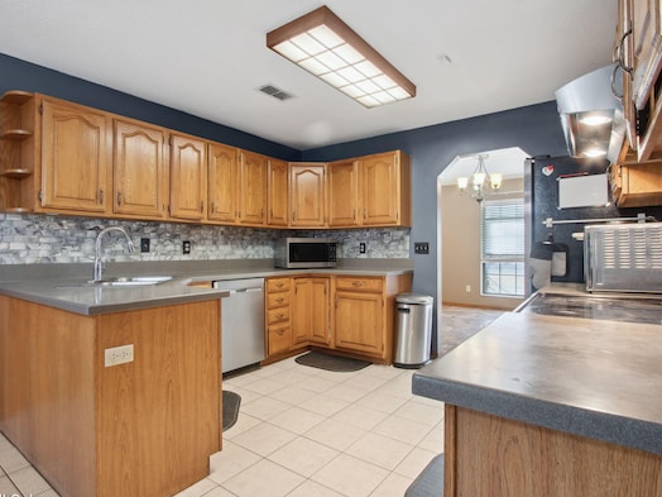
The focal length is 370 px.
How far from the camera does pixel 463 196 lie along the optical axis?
7.67 meters

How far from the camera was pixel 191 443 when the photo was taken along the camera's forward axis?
5.74 feet

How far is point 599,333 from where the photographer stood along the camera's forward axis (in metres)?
1.17

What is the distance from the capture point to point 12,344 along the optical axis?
203 centimetres

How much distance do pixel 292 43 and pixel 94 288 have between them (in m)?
1.81

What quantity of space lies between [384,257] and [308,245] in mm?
870

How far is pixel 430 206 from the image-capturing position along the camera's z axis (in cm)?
400

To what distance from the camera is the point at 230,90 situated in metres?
3.03

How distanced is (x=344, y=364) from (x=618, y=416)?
3.23m

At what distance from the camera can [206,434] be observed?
1818 millimetres

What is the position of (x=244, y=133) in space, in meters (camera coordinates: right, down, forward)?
(-0.97, -1.27, 4.12)

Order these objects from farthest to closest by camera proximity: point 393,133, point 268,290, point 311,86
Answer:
point 393,133 > point 268,290 > point 311,86

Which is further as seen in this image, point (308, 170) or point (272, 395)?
point (308, 170)

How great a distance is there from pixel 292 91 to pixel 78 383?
8.37 feet

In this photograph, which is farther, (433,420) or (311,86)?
(311,86)

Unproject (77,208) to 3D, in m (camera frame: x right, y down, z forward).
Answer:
(-1.76, -0.28, 2.50)

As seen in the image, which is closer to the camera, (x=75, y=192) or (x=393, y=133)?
(x=75, y=192)

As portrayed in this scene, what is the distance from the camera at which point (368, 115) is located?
368cm

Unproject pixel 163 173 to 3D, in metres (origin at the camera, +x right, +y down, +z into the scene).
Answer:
(-1.40, -0.62, 3.04)

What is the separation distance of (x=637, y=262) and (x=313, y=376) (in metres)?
2.44

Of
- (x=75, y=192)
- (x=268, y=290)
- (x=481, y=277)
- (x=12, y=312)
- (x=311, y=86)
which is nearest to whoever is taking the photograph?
(x=12, y=312)

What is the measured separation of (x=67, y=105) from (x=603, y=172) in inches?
145

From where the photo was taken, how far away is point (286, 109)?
136 inches
